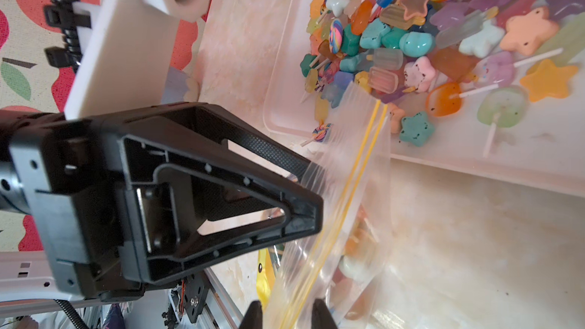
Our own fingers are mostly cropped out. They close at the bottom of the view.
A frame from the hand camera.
the white tray at (572, 149) left-right relation to gripper - right
Gripper-view vertical move to the white tray at (572, 149) - up
depth at the white tray at (572, 149) - 5.1 inches
